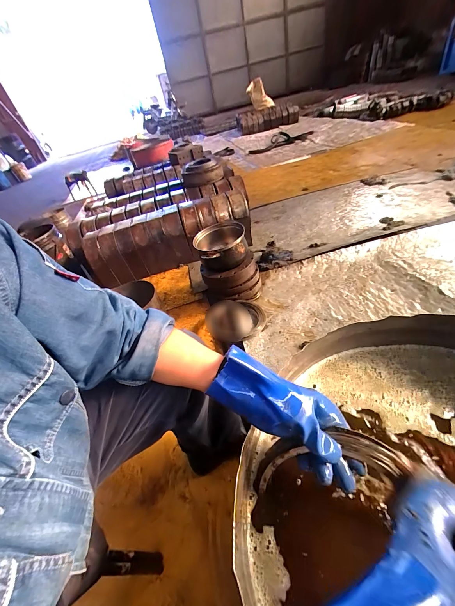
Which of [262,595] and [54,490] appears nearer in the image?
[54,490]

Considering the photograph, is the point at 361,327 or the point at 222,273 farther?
the point at 222,273

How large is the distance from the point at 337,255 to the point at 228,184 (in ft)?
2.652

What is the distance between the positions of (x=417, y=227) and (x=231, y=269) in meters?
1.058

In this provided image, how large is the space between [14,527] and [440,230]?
5.657 feet

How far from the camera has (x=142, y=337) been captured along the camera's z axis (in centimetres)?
33.3

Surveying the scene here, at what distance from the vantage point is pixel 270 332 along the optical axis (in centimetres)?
94.5

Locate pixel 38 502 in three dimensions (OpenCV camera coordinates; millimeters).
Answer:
(-154, 163, 205)

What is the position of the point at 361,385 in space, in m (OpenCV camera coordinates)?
(0.253, 0.155, 0.475)

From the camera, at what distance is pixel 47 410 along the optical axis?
24.9 centimetres

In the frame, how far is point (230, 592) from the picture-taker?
527mm

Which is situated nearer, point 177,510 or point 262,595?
point 262,595

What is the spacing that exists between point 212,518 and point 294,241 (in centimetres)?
123.4

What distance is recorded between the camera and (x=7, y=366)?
0.214 m

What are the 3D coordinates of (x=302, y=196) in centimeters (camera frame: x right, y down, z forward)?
(55.2, -78.8, 186.1)

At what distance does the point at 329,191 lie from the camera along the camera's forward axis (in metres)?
1.848

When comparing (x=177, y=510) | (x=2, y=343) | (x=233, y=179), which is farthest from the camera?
(x=233, y=179)

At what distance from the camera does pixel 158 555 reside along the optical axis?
1.835ft

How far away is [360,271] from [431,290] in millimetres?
262

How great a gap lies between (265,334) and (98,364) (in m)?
0.698

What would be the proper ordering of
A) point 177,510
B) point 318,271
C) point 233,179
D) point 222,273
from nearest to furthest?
point 177,510
point 222,273
point 318,271
point 233,179

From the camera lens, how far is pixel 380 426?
16.47 inches

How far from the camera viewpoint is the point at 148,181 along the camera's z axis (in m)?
2.236
